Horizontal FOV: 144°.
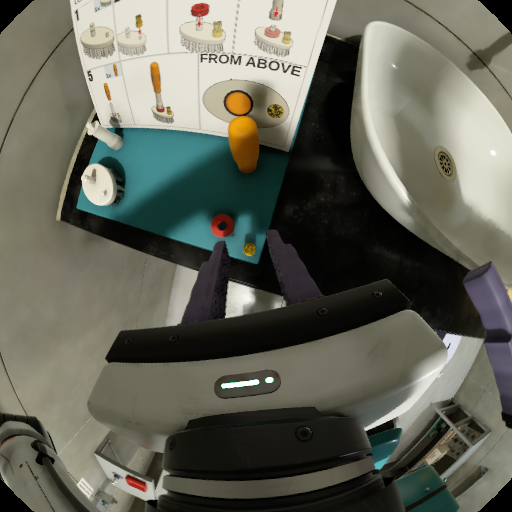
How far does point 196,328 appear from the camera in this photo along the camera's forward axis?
76 millimetres

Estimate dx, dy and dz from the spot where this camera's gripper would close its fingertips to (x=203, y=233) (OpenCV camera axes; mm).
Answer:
(-58, -19, 45)

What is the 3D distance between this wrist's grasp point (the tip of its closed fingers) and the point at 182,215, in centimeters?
10.7

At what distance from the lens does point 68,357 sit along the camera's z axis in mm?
322

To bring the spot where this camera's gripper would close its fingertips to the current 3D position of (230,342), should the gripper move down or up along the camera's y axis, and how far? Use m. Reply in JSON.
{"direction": "down", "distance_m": 0.040}

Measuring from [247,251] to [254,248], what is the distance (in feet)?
0.034

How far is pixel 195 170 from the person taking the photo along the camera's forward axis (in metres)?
0.246

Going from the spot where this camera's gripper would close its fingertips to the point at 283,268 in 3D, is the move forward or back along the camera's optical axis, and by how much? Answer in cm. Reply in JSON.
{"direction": "back", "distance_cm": 8.0}

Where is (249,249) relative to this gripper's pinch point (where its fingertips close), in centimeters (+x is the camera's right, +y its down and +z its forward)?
(0.1, 0.3, 2.7)

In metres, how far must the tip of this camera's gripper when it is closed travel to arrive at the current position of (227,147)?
0.142

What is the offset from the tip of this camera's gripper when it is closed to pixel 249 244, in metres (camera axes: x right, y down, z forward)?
(0.001, -0.004, 0.035)

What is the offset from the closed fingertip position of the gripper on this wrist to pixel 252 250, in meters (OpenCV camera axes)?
(0.004, 0.003, 0.036)

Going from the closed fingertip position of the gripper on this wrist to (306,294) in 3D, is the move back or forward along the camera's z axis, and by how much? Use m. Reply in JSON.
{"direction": "back", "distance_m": 0.109}

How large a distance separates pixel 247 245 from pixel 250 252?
11 millimetres

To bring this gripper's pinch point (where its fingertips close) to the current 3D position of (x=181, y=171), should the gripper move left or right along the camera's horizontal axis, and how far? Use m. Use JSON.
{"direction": "left", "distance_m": 0.092}

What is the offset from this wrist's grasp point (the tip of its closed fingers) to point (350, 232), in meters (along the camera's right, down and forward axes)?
(0.138, -0.022, 0.051)

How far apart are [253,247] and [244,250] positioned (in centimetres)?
1.2

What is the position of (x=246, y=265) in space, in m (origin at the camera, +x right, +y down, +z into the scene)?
(-0.012, 0.012, 0.264)

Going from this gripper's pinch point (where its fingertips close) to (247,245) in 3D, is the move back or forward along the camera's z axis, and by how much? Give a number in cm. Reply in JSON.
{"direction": "forward", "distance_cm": 2.1}

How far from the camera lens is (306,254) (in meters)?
0.262
